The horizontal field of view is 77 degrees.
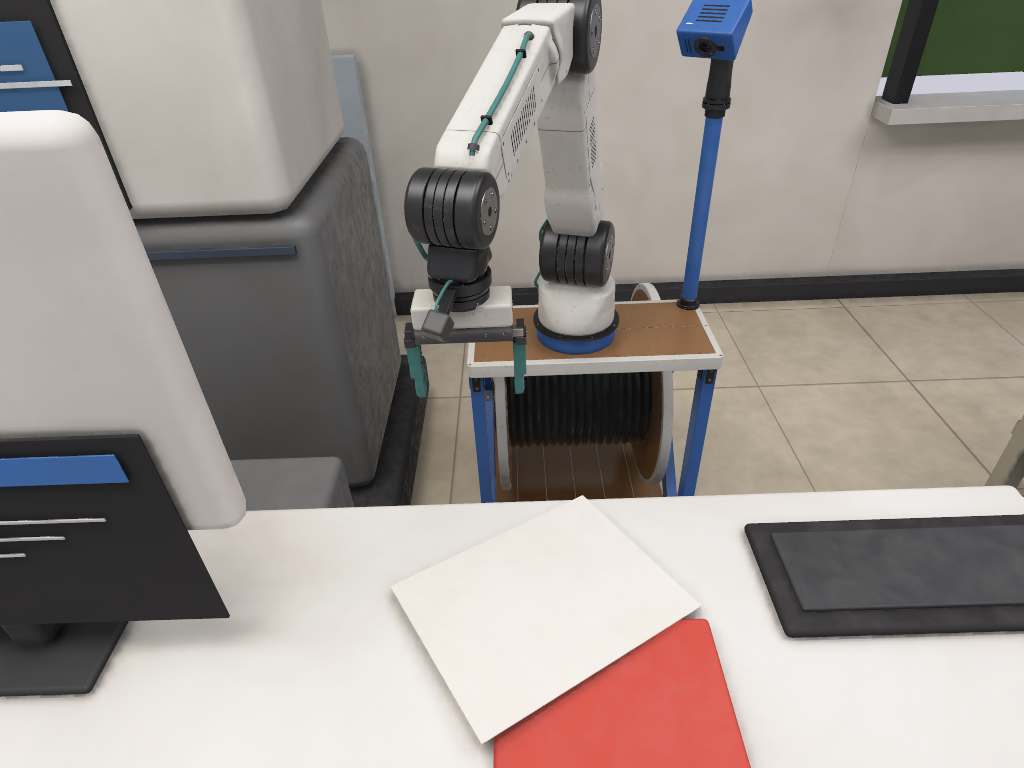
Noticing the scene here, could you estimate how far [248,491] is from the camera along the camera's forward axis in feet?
4.347

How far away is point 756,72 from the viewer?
257.6 centimetres

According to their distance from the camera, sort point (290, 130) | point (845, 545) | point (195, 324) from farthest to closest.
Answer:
1. point (195, 324)
2. point (290, 130)
3. point (845, 545)

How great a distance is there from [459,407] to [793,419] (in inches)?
50.00

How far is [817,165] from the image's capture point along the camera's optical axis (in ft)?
9.180

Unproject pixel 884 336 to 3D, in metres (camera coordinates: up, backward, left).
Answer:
(0.210, -2.828, -1.646)

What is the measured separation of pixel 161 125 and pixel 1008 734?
5.552 feet

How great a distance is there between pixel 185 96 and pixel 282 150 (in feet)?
0.649

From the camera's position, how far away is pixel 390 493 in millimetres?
1916

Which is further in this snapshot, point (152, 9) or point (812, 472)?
point (812, 472)

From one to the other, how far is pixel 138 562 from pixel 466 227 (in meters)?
0.577

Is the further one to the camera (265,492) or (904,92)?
(904,92)

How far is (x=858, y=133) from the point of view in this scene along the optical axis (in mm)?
2720

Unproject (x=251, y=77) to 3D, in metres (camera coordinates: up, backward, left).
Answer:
(0.600, -1.253, 0.510)

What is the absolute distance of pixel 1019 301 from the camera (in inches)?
119.16

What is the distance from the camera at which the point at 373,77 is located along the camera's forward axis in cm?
257.3

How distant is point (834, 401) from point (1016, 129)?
147.5 cm

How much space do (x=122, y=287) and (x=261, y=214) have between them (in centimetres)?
94.8

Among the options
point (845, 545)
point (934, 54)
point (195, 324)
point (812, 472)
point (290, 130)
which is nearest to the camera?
point (845, 545)

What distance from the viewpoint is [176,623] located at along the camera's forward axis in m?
0.941

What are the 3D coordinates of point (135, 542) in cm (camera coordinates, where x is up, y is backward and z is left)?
(-18.8, -76.0, 44.7)

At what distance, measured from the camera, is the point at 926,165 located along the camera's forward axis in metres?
2.802

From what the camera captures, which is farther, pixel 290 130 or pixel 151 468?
pixel 290 130
